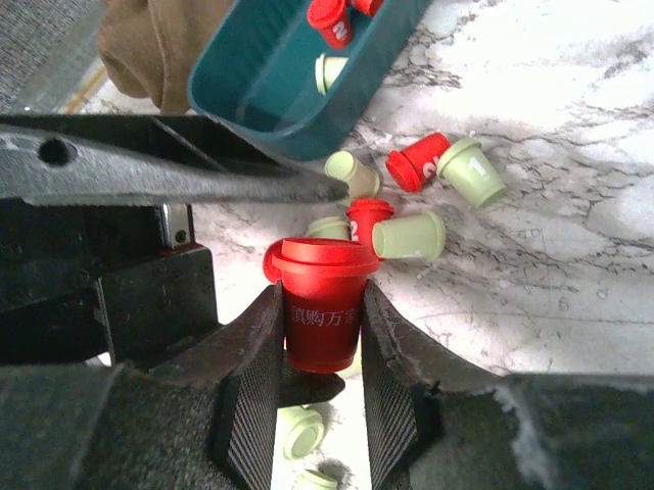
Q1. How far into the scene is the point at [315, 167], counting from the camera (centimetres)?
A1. 35.6cm

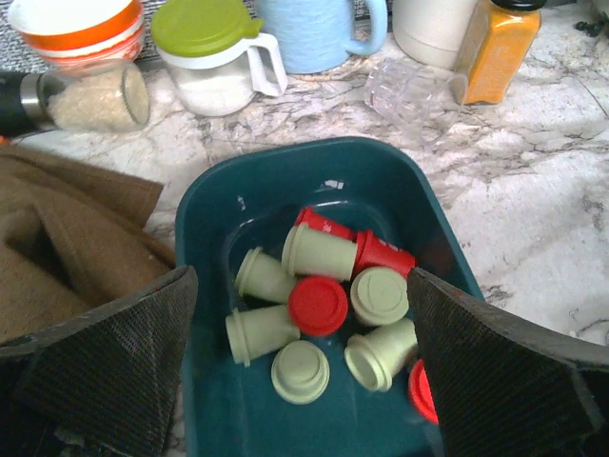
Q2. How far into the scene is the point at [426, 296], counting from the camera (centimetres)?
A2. 12.2cm

